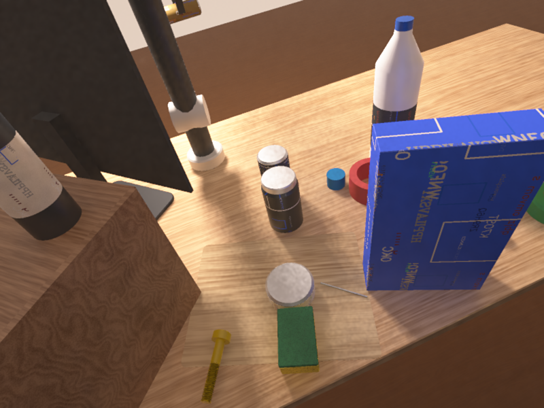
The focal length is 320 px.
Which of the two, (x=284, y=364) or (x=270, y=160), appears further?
(x=270, y=160)

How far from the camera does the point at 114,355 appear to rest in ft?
1.395

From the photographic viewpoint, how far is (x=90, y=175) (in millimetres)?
675

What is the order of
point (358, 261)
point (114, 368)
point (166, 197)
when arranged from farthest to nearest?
point (166, 197) → point (358, 261) → point (114, 368)

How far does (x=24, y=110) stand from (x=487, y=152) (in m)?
0.799

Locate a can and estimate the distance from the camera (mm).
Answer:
[189,8], 1084 mm

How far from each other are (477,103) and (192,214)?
2.686 feet

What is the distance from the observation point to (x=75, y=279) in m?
0.354

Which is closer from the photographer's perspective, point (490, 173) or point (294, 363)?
point (490, 173)

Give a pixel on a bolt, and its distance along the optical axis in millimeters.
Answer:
(215, 362), 493 millimeters

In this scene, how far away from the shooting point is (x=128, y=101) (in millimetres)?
487

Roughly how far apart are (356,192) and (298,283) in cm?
25.2

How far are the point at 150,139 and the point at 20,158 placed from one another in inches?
8.90

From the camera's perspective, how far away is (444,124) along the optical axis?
0.362m

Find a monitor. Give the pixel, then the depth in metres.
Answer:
(83,96), 0.527 metres

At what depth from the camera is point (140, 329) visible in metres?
0.465

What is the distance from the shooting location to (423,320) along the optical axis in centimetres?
50.9

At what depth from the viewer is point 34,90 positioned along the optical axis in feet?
1.901

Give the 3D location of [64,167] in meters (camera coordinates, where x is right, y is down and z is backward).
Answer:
(-1.588, -0.278, -2.467)

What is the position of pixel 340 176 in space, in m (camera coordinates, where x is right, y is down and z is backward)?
(0.153, -0.062, -0.723)

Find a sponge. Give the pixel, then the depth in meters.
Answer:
[297, 341], 0.483 meters
